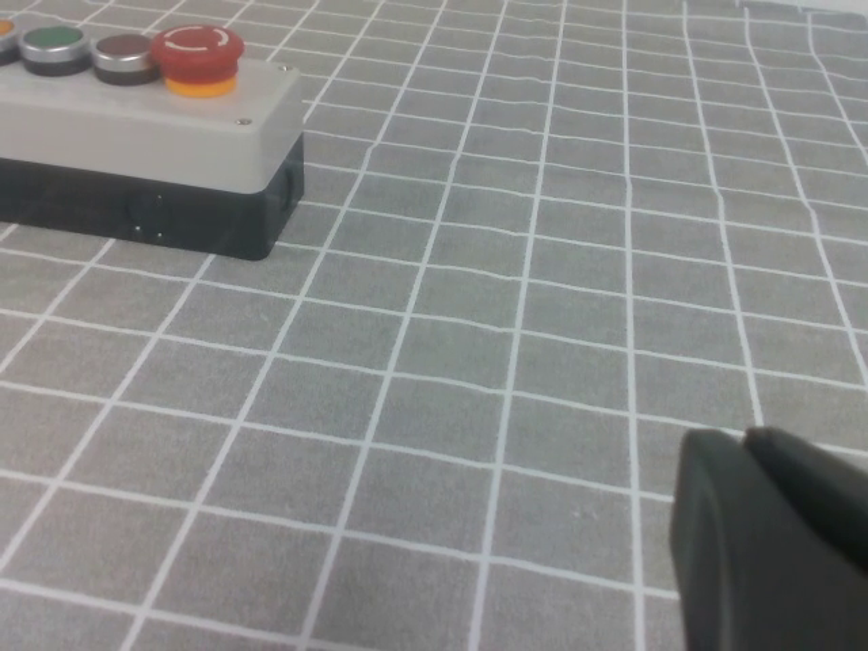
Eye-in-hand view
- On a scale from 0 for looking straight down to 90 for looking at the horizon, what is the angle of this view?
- 51°
